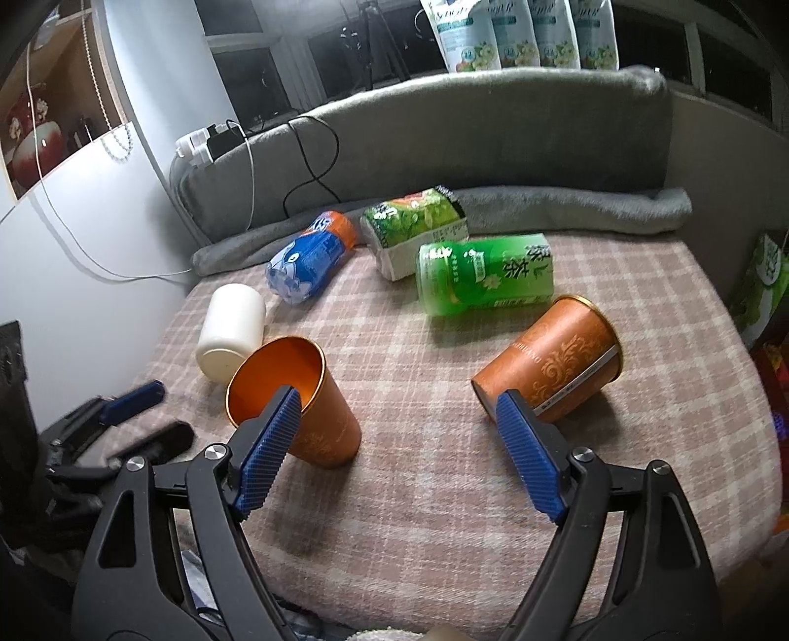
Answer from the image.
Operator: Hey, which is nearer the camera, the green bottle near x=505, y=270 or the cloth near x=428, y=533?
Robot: cloth
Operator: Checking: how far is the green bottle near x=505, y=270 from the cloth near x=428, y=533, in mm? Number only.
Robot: 205
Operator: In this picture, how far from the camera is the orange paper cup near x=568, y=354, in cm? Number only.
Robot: 15.2
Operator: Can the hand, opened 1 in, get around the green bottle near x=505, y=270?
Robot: no
